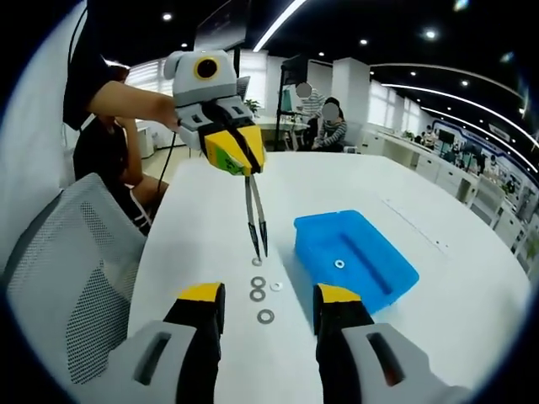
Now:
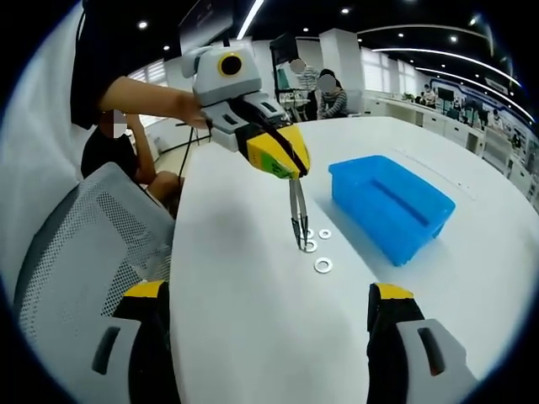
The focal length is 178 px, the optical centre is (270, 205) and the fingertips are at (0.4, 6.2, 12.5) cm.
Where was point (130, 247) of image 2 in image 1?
[102, 256]
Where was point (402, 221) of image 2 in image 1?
[360, 285]
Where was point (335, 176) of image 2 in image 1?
[299, 231]
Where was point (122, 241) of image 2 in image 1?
[96, 250]
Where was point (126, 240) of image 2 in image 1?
[100, 250]
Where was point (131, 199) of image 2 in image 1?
[108, 212]
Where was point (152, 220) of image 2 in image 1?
[124, 234]
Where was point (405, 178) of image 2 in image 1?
[374, 239]
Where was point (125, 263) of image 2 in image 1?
[97, 271]
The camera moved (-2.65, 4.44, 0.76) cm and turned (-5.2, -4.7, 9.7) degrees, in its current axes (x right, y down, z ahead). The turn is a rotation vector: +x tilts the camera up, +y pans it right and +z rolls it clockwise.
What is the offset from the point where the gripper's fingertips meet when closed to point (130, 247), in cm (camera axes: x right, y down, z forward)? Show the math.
In image 1: (102, 256)
Lens distortion: too large to triangulate
Depth ≈ 18.7 cm
Right of the camera ≈ -19.6 cm
Down from the camera ≈ 5.8 cm
From the fingertips = (right, down, depth) - fingertips = (-19.6, 5.8, 18.7) - (0.4, 6.2, 12.5) = (-20.0, -0.4, 6.2) cm
Would closing now pinch that exact spot? no
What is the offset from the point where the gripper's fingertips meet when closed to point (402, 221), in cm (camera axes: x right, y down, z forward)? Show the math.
In image 1: (360, 285)
Lens distortion: too large to triangulate
Depth ≈ 19.9 cm
Right of the camera ≈ 18.4 cm
Down from the camera ≈ 2.3 cm
From the fingertips = (right, down, depth) - fingertips = (18.4, 2.3, 19.9) - (0.4, 6.2, 12.5) = (18.0, -3.9, 7.4) cm
Would closing now pinch that exact spot? no
